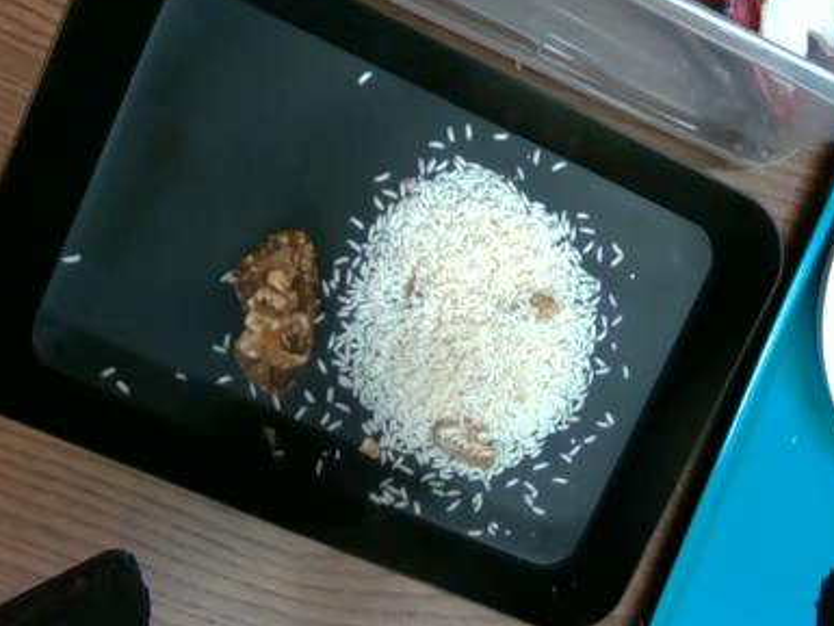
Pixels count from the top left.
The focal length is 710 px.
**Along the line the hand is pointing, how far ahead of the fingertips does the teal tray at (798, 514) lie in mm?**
184 millimeters

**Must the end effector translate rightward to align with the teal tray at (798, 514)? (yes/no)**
yes

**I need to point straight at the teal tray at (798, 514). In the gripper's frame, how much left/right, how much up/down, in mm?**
144 millimeters to the right / 141 millimeters down

